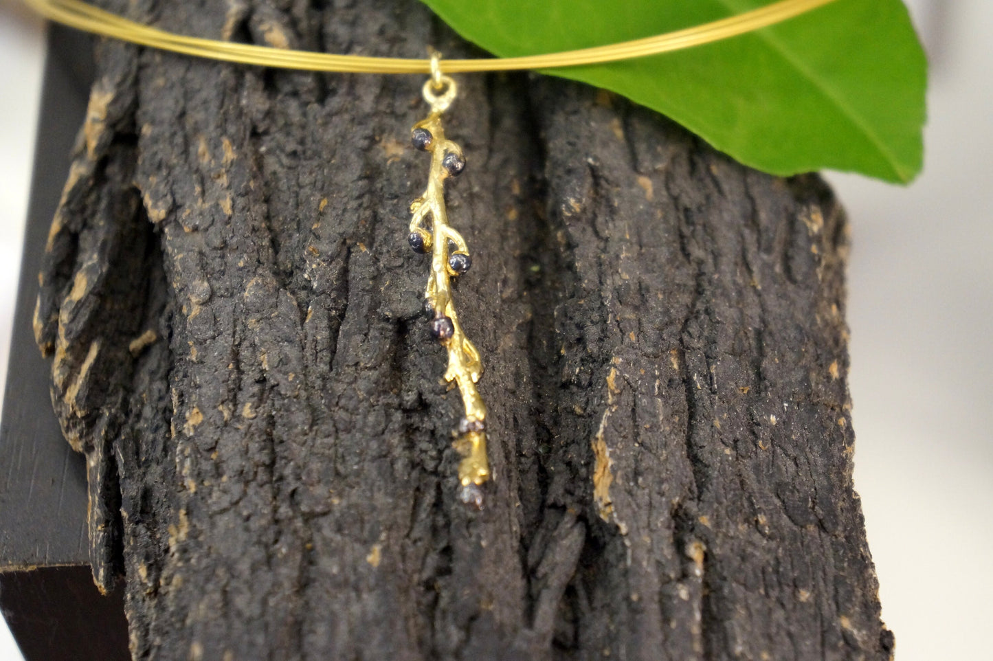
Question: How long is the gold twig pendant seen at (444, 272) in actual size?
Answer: Around 4.5 cm.

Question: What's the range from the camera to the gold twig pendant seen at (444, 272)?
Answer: Around 10.3 cm.

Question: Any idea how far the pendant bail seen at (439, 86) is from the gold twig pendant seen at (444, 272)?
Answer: Around 2.5 cm.

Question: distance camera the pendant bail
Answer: Around 11.6 cm.

